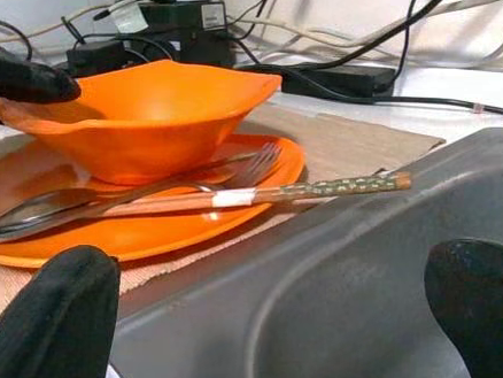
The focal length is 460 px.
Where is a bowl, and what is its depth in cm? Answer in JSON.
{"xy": [142, 123], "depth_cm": 25.2}
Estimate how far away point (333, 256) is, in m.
0.260
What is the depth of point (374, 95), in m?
0.512
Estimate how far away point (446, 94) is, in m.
0.487
